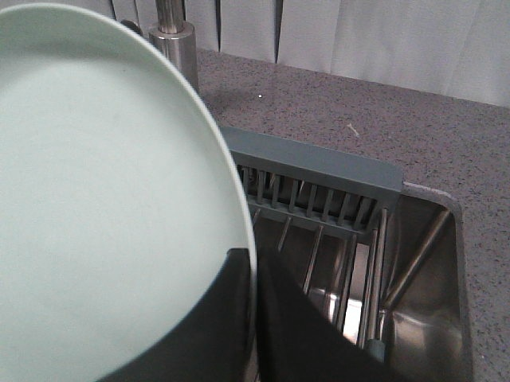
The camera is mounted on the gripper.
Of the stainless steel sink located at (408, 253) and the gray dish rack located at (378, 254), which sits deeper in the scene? I think the stainless steel sink.
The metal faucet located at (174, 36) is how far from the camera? Around 0.372m.
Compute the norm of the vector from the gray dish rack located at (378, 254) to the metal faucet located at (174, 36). It comes to 0.273m.
